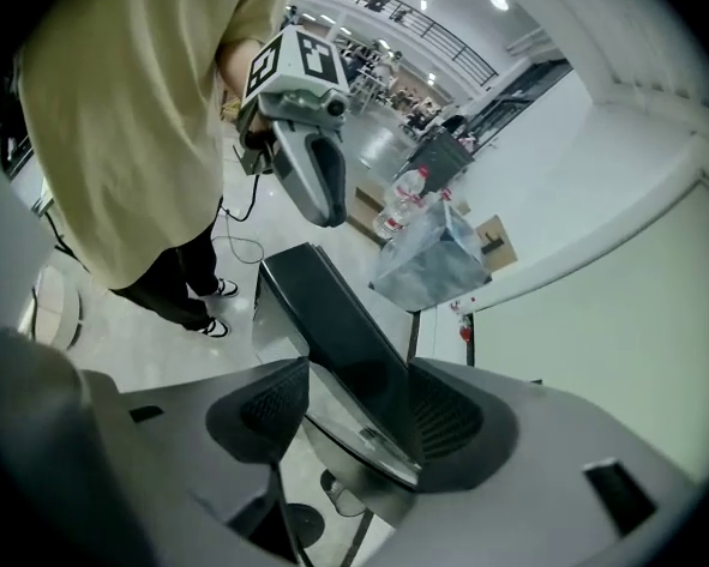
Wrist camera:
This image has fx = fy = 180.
Find the real distance, not the image one, between the door located at <331, 320> and the spot at pixel <224, 162>. [feet] Roughly is fine.
Answer: 7 feet
Find the real distance, not the image one, between the spot at pixel <500, 126> and the spot at pixel <482, 255>. [feet] Roughly is fine.
Answer: 11 feet
Find the real distance, not the image one, between the spot at pixel <362, 217> and the spot at pixel <488, 369>. [feet] Roughly is fine.
Answer: 6 feet
Find the real distance, not the image one, between the spot at pixel <379, 204> and the spot at pixel <366, 146>. [feet] Roughly is fine.
Answer: 4 feet
I want to know how far the spot at pixel <500, 126> is from the camera. [feet] Roughly is fine.
Answer: 7 feet
